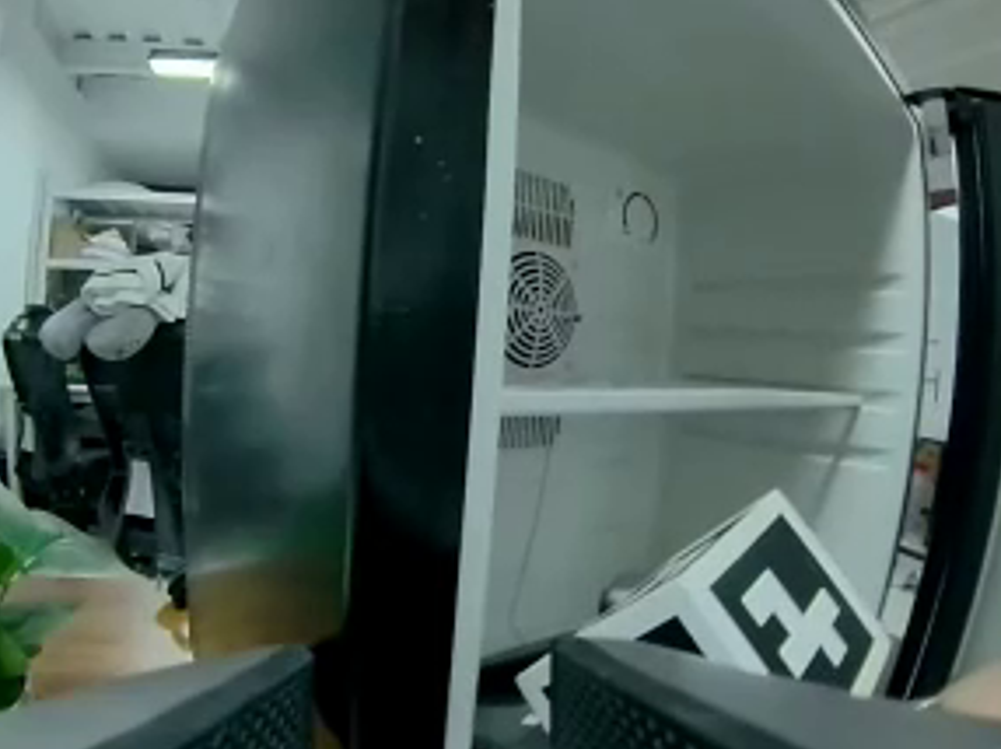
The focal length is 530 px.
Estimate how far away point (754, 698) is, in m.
0.06
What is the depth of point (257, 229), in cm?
12.3
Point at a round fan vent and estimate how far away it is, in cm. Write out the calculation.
Pixel: (544, 309)
Opposite edges: (544, 253), (544, 365)
Apparent size = 365 - 253 = 112 px
Actual size ≈ 7.9 cm
Depth = focal length * actual size / apparent size = 530 * 7.9 / 112 = 37.4 cm
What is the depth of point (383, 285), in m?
0.08
